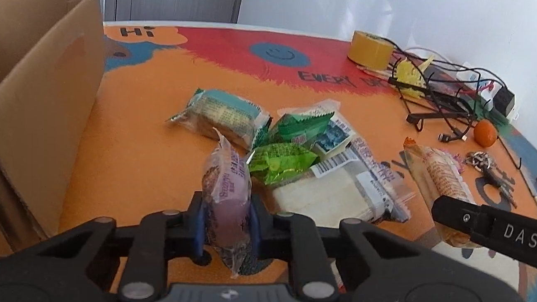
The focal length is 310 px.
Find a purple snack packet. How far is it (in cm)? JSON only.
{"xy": [228, 181], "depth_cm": 13.1}
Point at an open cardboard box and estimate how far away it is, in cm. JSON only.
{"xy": [6, 97], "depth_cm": 9.5}
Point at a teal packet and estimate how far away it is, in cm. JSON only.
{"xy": [225, 114], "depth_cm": 25.5}
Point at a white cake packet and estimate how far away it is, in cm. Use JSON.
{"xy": [336, 194], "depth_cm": 17.6}
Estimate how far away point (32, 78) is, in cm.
11.6
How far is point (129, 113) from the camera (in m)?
0.268
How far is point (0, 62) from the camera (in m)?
0.242
